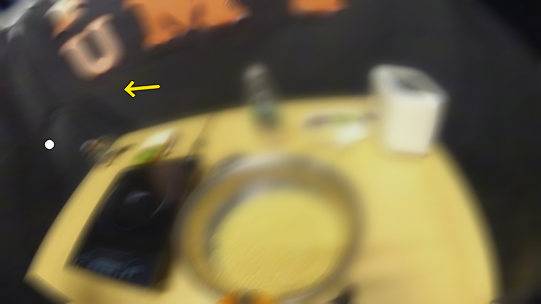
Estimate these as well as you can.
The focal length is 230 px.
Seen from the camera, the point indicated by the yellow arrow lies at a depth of 76.3 centimeters.
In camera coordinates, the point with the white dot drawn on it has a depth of 77.7 centimeters.
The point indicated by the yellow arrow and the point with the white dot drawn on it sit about 56.1 centimeters from each other.
